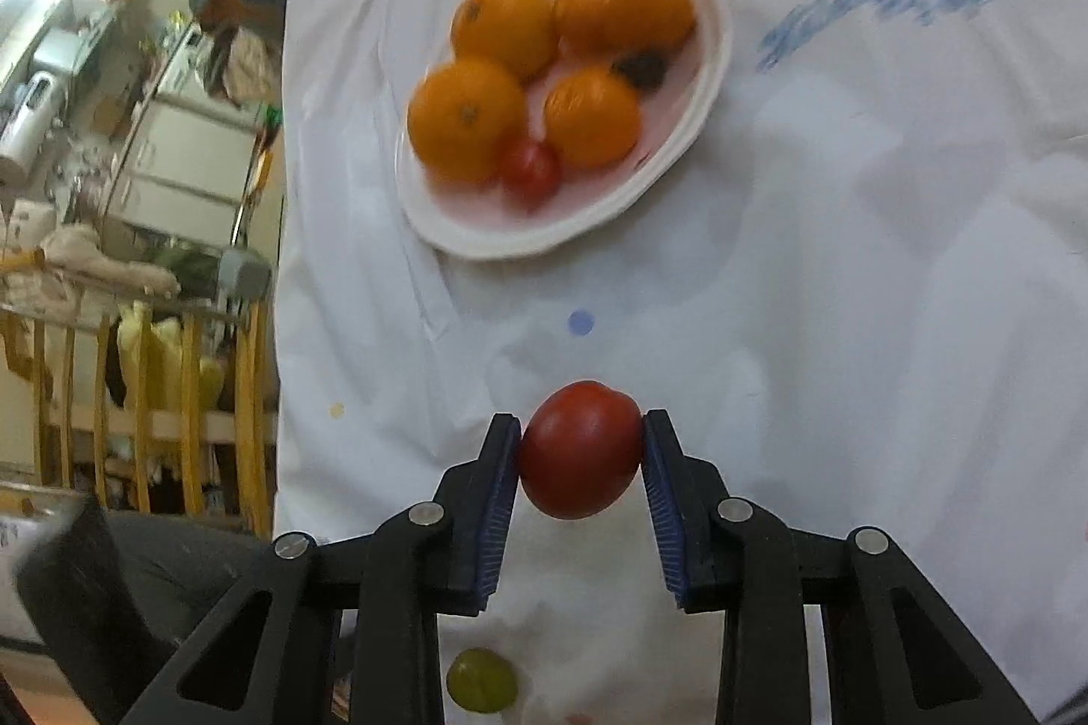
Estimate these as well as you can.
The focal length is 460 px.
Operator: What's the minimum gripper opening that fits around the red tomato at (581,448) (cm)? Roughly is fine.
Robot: About 3 cm.
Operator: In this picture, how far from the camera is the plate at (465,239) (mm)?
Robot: About 211 mm.
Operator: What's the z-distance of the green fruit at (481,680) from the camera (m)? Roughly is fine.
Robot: About 0.15 m.
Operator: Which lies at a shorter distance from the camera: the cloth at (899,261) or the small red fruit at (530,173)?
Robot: The cloth.
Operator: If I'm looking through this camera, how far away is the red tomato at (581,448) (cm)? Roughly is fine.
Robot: About 11 cm.
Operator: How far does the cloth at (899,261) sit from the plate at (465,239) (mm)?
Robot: About 181 mm.
